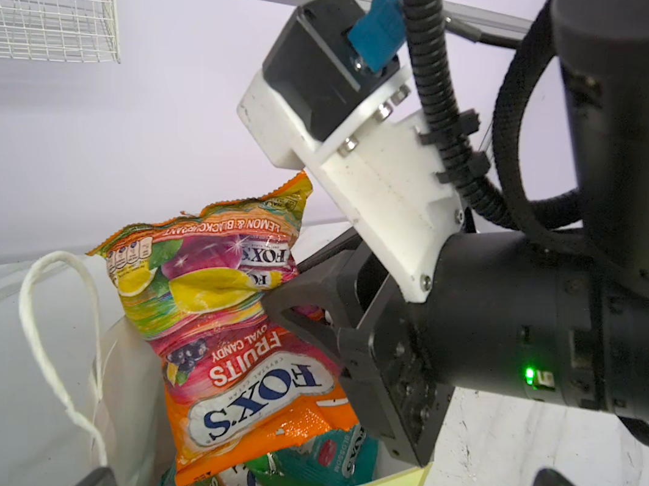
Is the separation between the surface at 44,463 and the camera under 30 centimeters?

no

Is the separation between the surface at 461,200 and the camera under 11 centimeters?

no

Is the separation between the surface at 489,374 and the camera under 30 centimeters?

yes

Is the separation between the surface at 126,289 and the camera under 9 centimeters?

no

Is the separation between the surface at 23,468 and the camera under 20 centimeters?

no

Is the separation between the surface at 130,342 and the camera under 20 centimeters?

no

